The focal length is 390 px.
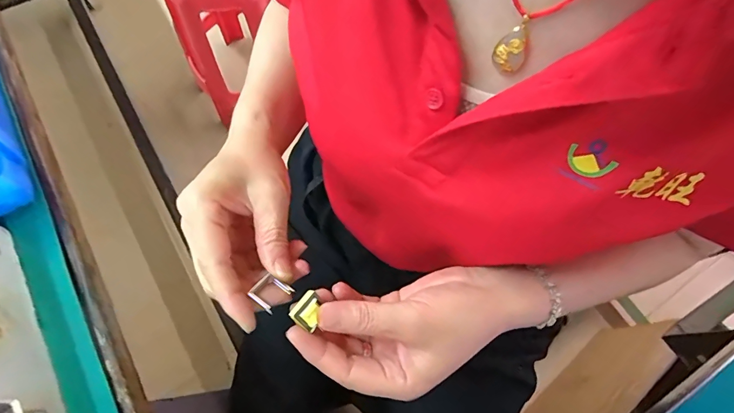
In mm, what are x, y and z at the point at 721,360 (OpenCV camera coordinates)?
(286, 124, 318)

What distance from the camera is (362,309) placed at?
23.8cm

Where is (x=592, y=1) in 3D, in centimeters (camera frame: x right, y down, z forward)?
(9.5, -8.6, 16.7)

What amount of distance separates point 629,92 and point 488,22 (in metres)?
0.071

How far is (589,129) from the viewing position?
0.195 metres

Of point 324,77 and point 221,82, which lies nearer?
point 324,77

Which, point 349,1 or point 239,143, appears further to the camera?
point 239,143

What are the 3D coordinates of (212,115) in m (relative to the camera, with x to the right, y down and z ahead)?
(-0.476, -0.279, 1.217)

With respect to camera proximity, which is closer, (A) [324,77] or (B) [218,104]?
(A) [324,77]

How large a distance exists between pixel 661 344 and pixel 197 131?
1.266 metres

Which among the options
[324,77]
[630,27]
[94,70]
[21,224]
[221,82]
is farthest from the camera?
[94,70]

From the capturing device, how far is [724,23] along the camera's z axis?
0.142m

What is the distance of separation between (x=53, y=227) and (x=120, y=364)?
0.135 metres

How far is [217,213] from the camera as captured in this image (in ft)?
0.779

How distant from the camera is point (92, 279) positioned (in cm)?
33.8

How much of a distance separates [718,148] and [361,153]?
18.0cm

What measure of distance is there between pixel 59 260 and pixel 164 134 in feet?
3.143

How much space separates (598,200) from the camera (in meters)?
0.204

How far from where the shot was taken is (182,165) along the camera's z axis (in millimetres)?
1158

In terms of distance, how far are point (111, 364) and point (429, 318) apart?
0.247 meters

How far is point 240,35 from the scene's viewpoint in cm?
130.3

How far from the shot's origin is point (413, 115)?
226 mm

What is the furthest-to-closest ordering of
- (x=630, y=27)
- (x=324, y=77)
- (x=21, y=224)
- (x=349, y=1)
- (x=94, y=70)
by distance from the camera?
(x=94, y=70) > (x=21, y=224) > (x=324, y=77) > (x=349, y=1) > (x=630, y=27)
